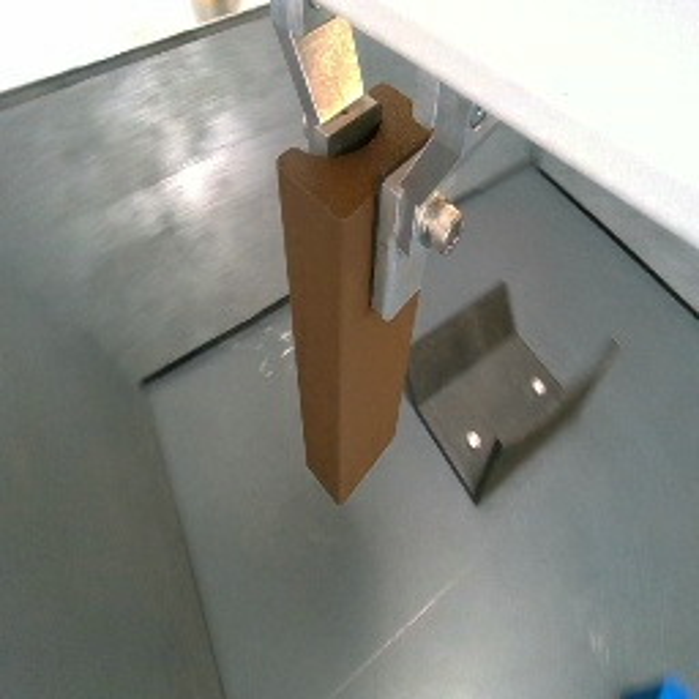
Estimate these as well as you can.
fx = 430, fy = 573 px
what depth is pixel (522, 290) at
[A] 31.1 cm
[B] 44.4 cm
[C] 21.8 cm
[B]
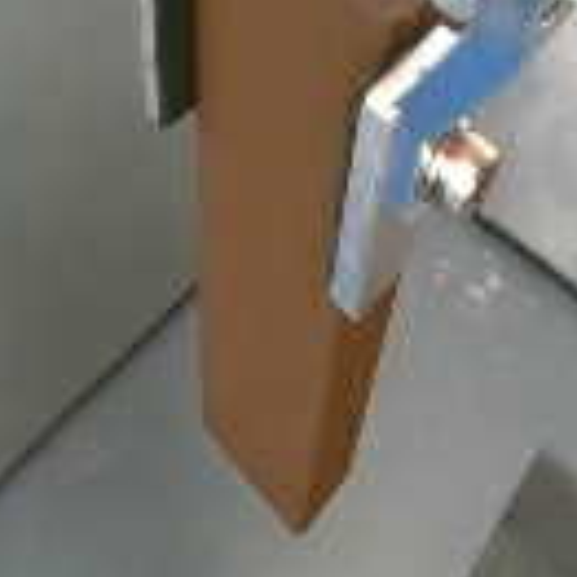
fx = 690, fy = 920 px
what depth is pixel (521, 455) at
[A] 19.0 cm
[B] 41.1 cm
[B]
